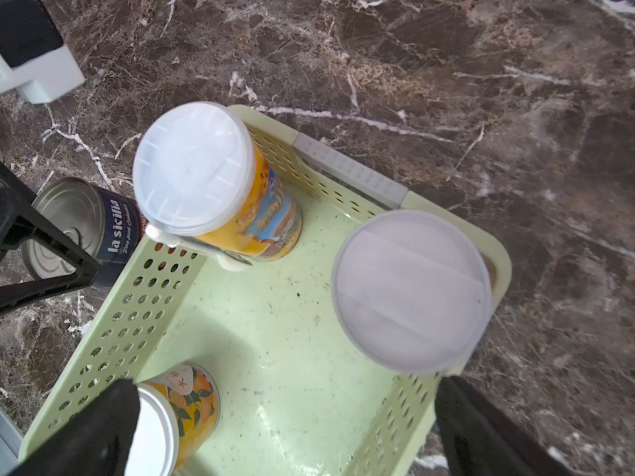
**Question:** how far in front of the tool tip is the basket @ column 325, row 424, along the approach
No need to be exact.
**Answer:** ~0.09 m

